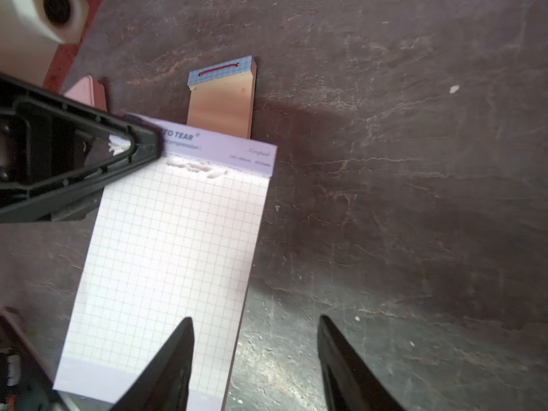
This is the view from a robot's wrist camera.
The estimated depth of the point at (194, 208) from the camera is 0.124m.
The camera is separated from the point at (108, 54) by 0.406m.
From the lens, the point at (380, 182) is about 0.216m away.
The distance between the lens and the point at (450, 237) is 0.192m.
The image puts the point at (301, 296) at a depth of 0.213m.
